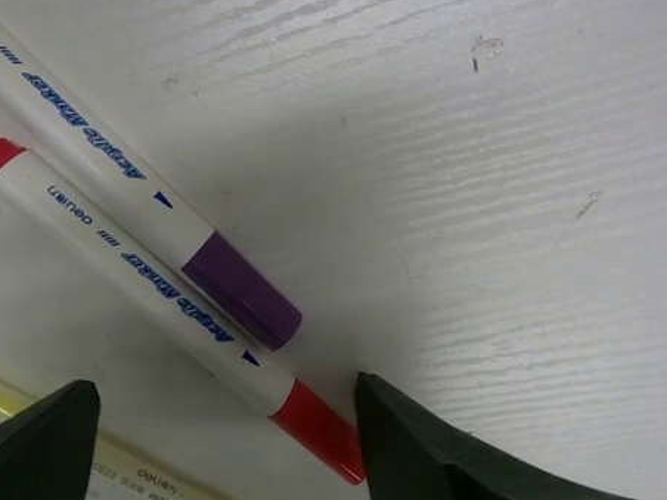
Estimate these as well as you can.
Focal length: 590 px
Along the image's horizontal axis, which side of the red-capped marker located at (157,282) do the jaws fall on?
right
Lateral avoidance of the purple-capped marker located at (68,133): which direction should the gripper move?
right
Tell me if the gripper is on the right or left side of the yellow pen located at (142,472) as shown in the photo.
right
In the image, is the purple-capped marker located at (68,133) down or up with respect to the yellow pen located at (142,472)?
up
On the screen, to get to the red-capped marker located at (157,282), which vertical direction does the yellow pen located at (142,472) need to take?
up
